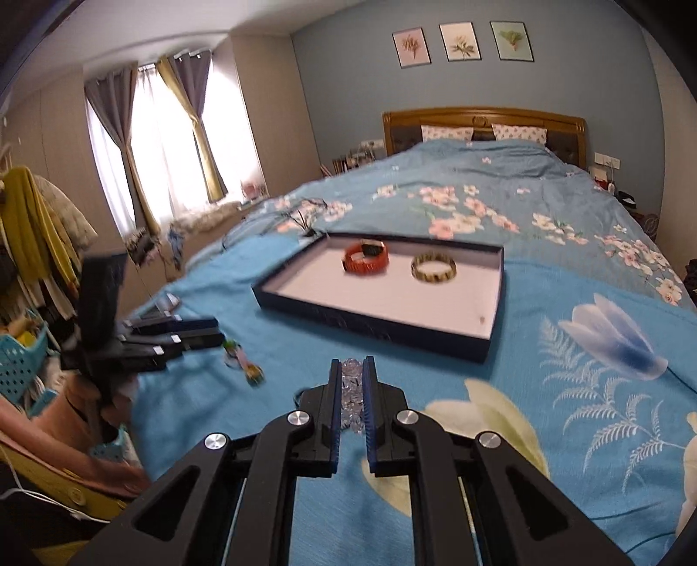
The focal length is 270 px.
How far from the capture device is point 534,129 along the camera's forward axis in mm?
1291

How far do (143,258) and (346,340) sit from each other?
2.143 metres

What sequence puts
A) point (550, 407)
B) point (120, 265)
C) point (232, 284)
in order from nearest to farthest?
point (550, 407), point (120, 265), point (232, 284)

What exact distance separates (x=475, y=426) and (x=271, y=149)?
2805 millimetres

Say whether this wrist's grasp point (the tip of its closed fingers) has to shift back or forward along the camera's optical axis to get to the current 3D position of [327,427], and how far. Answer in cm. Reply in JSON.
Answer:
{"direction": "back", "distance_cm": 5.2}

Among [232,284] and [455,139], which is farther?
[455,139]

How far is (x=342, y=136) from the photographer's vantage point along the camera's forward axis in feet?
8.122

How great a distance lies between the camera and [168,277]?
5.926ft

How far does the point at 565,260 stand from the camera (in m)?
0.436

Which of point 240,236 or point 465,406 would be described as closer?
point 465,406

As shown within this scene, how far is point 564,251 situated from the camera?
1.535 feet

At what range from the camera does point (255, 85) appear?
1867mm

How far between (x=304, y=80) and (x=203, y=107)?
116.5 cm

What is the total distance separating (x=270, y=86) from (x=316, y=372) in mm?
2958

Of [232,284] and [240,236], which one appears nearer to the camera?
[232,284]

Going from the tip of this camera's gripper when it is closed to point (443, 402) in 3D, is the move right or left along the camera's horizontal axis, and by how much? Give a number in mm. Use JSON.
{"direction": "right", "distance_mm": 74}

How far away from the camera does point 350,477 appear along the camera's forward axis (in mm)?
161

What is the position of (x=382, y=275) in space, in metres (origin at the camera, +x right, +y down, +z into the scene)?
(0.045, -0.036, 0.368)

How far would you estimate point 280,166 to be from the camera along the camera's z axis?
2441 mm

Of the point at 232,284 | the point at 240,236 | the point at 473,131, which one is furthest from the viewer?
the point at 473,131

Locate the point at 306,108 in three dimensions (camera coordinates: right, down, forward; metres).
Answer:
(-0.489, -2.190, 2.427)

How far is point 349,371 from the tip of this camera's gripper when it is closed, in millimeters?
7

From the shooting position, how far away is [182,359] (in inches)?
11.59

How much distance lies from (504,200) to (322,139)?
2.519 m

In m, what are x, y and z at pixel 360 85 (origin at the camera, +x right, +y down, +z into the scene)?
(0.106, -2.115, 1.990)

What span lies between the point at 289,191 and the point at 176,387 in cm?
272.5

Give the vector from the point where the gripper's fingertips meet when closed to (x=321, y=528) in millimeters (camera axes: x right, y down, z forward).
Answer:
(-20, 115, 0)
